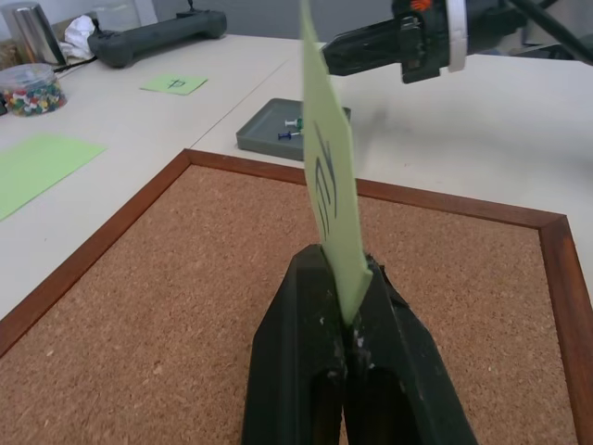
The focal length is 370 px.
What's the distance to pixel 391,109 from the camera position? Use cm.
Looks like 39.0 centimetres.
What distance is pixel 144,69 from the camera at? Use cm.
About 53.3 centimetres.
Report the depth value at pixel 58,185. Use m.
Roughly 0.311 metres from the viewpoint.
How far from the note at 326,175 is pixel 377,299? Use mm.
Somewhere around 27 millimetres.
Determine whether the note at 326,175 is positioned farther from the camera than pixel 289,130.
No
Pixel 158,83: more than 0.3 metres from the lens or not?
Yes
